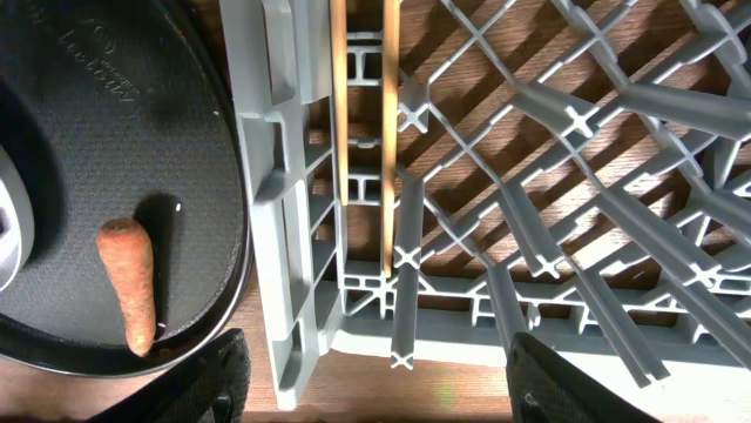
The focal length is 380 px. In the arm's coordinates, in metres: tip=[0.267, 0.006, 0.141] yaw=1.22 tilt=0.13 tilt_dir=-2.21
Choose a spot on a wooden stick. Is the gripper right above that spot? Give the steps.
Wooden stick: pixel (390, 159)
Where the gripper would land: (395, 223)
Offset right in the image ≈ -0.007 m
Offset up in the image ≈ 0.014 m
Image right, in the arm's axes = (cos(yaw), sin(yaw)) = (cos(1.22), sin(1.22)) = (0.344, 0.939)
Image up, in the arm's axes = (-sin(yaw), cos(yaw)) = (-0.939, 0.344)
Move = offset right × image right + offset up × image up = -0.007 × (0.344, 0.939) + 0.014 × (-0.939, 0.344) = (-0.016, -0.002) m
New position = tip + move = (0.267, 0.006) + (-0.016, -0.002) = (0.251, 0.004) m
Length of the move = √((-0.016)² + (-0.002)²) = 0.016 m
Lined up (within 0.02 m)? 0.016 < 0.02, so yes
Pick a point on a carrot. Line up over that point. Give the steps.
Carrot: pixel (123, 242)
Where the gripper would land: (395, 223)
Offset right in the image ≈ -0.181 m
Offset up in the image ≈ -0.047 m
Image right, in the arm's axes = (cos(yaw), sin(yaw)) = (cos(1.22), sin(1.22)) = (0.344, 0.939)
Image up, in the arm's axes = (-sin(yaw), cos(yaw)) = (-0.939, 0.344)
Move = offset right × image right + offset up × image up = -0.181 × (0.344, 0.939) + (-0.047) × (-0.939, 0.344) = (-0.018, -0.186) m
New position = tip + move = (0.267, 0.006) + (-0.018, -0.186) = (0.249, -0.180) m
Length of the move = √((-0.018)² + (-0.186)²) = 0.187 m
Lined up before the move (within 0.02 m)? 0.187 ≥ 0.02, so no
